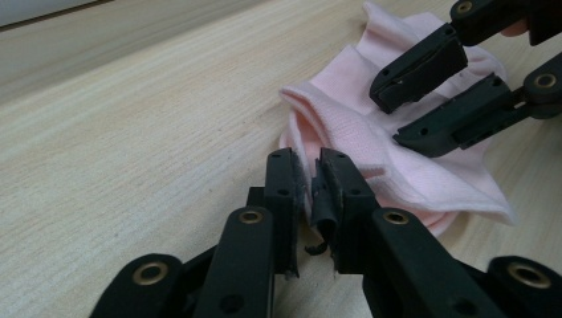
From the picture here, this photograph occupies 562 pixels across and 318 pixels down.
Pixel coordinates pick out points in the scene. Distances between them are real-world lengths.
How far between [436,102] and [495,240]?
70 millimetres

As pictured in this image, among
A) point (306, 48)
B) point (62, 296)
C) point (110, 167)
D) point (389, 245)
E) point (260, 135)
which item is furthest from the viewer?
point (306, 48)

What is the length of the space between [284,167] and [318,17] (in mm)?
143

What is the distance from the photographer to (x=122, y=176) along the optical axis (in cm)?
10.6

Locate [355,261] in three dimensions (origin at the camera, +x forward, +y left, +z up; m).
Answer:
(0.065, -0.017, -0.023)

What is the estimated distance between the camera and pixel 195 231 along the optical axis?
101mm

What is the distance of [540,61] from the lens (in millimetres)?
209

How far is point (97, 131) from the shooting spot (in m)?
0.114

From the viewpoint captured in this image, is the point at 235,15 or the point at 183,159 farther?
the point at 235,15

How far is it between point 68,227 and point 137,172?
0.090ft

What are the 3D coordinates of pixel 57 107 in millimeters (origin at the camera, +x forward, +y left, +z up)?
(116, 91, 21)

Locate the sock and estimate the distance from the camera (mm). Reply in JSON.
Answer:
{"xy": [371, 126], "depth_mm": 112}

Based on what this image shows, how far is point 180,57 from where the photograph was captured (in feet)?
0.471

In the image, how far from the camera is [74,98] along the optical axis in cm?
12.0

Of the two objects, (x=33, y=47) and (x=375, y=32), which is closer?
(x=33, y=47)

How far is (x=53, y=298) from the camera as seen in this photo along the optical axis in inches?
3.29

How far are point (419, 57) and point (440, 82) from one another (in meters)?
0.018

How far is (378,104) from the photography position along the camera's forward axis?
5.12 inches
